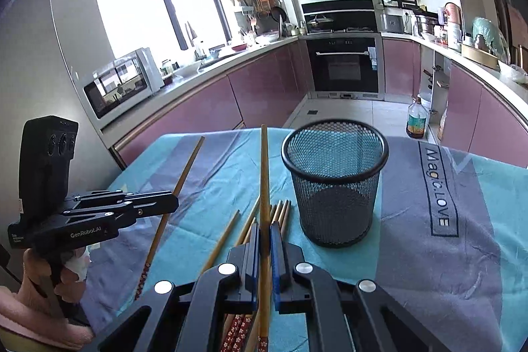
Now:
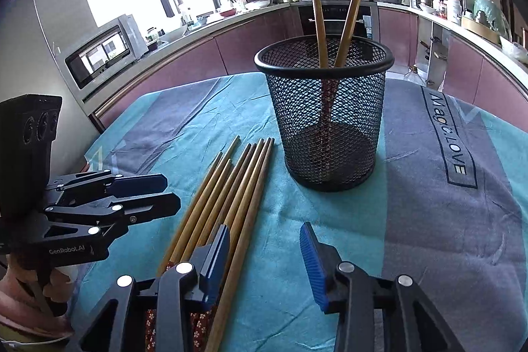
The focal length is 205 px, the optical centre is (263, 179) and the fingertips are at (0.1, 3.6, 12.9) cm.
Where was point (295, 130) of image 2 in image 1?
[308, 194]
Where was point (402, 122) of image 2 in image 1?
[398, 181]
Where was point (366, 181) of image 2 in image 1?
[364, 239]
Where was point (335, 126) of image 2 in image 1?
[340, 191]
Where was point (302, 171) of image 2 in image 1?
[313, 231]
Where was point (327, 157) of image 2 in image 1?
[333, 219]
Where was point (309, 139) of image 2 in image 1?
[319, 203]
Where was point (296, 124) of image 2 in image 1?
[309, 189]
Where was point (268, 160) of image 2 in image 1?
[287, 220]
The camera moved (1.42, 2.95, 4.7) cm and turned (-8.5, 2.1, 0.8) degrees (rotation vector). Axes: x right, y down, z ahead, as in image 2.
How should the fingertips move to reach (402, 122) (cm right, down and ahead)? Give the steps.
In image 1: (398, 181)
Lens distortion: too large to triangulate
Depth by eye ~ 17.8 cm
Right of the camera ~ 15.1 cm
Down from the camera ~ -6.2 cm
From the fingertips = (right, down, depth) - fingertips = (15.1, -6.2, 17.8) - (0.1, 3.6, 12.9) = (15.0, -9.8, 4.9) cm
Between the fingers? no
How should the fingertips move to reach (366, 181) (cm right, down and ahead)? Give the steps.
In image 1: (364, 239)
Lens distortion: too large to triangulate
Depth by eye ~ 15.0 cm
Right of the camera ~ 8.3 cm
Down from the camera ~ 0.2 cm
From the fingertips = (right, down, depth) - fingertips = (8.3, 0.2, 15.0) - (0.1, 3.6, 12.9) = (8.2, -3.4, 2.1) cm
Between the fingers? no
